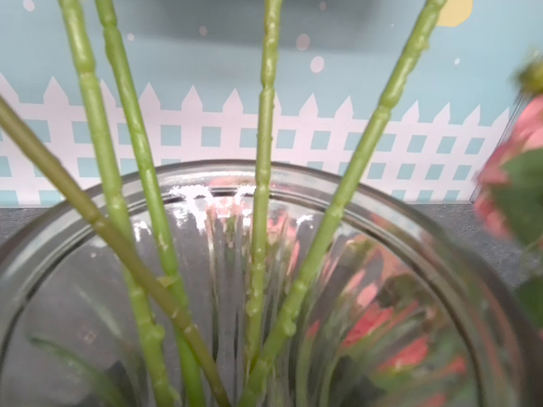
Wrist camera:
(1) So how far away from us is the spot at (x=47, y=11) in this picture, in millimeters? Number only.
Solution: 340
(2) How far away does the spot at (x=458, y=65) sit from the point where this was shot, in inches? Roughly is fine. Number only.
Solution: 22
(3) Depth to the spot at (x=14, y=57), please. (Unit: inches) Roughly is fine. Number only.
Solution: 14
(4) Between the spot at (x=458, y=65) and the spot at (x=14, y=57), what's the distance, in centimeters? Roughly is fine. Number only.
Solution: 64
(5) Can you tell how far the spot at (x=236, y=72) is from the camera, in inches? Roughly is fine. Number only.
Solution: 17
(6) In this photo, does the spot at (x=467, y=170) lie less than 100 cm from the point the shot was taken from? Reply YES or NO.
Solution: YES.
